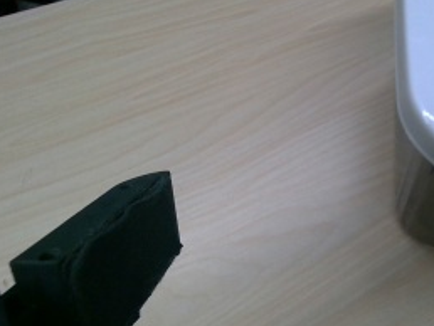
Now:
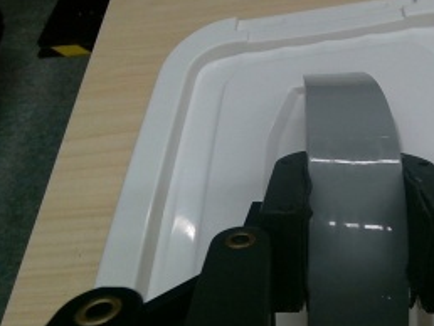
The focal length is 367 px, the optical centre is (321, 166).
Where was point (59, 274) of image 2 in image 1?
out of view
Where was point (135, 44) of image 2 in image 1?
out of view
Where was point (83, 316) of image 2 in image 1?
on the gripper
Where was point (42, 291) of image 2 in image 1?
out of view
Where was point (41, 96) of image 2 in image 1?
out of view
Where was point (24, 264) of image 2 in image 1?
out of view
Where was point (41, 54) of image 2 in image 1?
out of view
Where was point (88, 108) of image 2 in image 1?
out of view
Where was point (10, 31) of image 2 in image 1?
out of view
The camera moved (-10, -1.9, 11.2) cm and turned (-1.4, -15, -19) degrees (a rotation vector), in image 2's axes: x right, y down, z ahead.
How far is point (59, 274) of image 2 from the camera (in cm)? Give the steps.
Match in image 1: out of view, so can't triangulate
Depth ~ 16.7 cm
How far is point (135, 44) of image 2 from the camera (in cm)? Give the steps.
Match in image 1: out of view, so can't triangulate
Depth ~ 24.2 cm
